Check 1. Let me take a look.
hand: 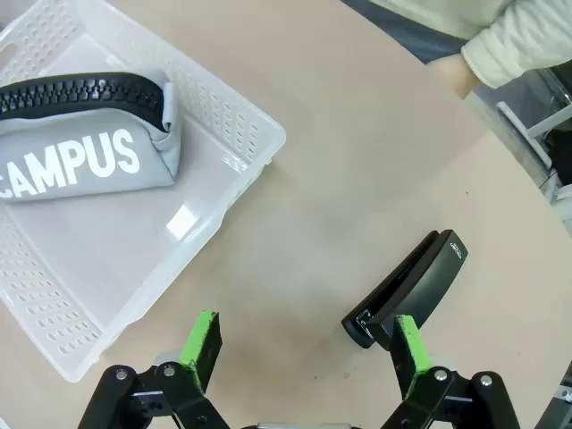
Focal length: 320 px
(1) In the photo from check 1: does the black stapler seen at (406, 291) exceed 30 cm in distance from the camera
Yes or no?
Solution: no
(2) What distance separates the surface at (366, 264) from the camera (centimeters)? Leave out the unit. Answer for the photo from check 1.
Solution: 26.5
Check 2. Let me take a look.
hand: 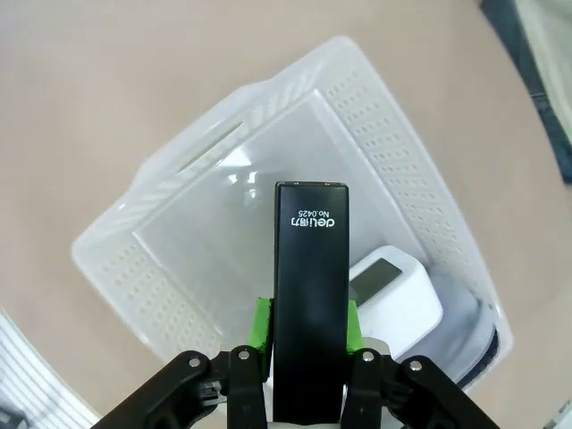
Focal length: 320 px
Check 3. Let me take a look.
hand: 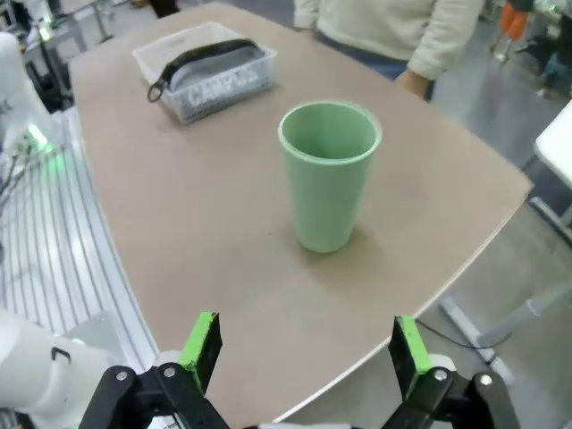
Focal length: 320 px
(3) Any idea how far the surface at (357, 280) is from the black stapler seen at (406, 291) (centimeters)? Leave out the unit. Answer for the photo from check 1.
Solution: 4.9
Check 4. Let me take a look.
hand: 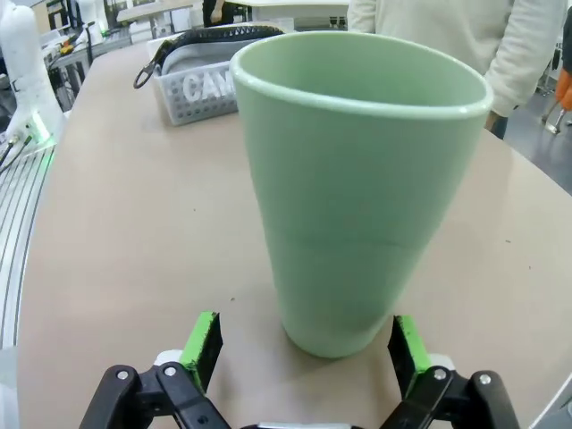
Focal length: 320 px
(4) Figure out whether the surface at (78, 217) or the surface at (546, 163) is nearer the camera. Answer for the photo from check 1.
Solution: surface at (78, 217)
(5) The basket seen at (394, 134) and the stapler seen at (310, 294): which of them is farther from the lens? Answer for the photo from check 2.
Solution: basket
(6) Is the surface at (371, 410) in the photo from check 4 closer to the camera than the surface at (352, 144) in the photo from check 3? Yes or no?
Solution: yes
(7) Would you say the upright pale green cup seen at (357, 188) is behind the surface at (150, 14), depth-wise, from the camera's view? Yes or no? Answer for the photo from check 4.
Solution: no
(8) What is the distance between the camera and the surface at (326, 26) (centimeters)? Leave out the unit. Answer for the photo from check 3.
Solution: 72.5
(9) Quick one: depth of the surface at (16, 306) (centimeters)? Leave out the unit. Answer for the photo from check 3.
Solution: 47.3
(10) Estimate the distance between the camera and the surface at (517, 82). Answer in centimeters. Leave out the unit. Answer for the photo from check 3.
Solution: 231.5
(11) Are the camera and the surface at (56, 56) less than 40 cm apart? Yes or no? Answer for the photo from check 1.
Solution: yes
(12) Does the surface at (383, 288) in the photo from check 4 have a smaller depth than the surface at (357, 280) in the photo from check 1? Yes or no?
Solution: yes
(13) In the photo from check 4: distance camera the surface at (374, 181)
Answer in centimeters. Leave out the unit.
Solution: 7.9
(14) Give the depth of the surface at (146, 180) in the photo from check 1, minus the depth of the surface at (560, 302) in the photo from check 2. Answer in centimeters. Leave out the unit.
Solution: -9.3
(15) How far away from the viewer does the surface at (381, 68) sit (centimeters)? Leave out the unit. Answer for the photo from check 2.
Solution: 25.0
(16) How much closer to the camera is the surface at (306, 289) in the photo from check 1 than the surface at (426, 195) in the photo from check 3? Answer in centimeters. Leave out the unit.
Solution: 16.9
